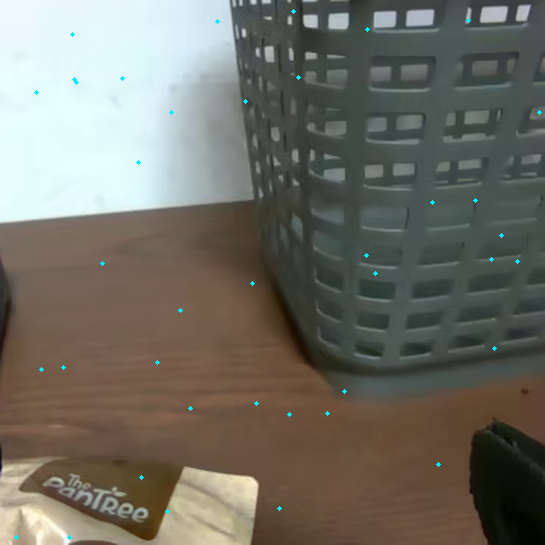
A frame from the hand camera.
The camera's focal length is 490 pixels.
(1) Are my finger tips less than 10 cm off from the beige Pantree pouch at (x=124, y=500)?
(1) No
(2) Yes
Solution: (1) No
